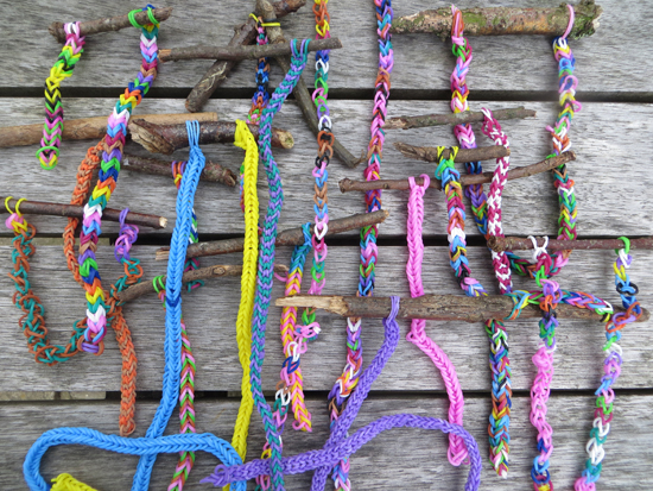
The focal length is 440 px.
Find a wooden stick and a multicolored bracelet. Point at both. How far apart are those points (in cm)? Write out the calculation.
Wooden stick: pixel (464, 177), depth ~ 24.5 cm
Multicolored bracelet: pixel (109, 187), depth ~ 23.0 cm
Difference in the image plane ~ 19.0 cm
Depth difference = 24.5 - 23.0 = 1.5 cm
Total distance = sqrt(difference in the image plane**2 + depth difference**2) = sqrt(19.0**2 + 1.5**2) = 19.1 cm
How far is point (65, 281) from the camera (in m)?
0.241
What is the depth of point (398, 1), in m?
0.267
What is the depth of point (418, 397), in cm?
24.6
